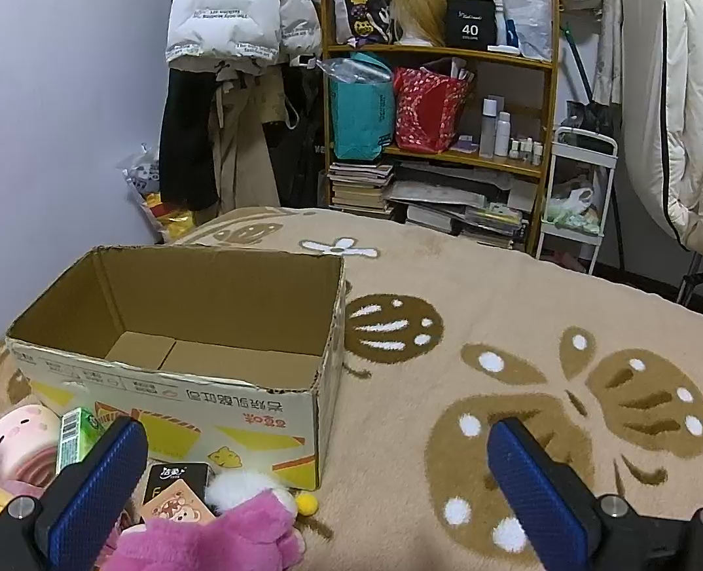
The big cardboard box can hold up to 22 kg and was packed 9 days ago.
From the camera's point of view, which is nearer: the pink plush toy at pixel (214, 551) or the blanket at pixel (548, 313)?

The closer one is the pink plush toy.

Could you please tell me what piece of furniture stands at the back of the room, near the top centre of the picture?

It is a shelving unit filled with bags, bottles and papers.

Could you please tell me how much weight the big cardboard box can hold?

Up to 22 kg.

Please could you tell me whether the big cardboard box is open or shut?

It is open.

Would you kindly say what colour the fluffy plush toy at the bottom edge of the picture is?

The plush toy is mostly bright pink.

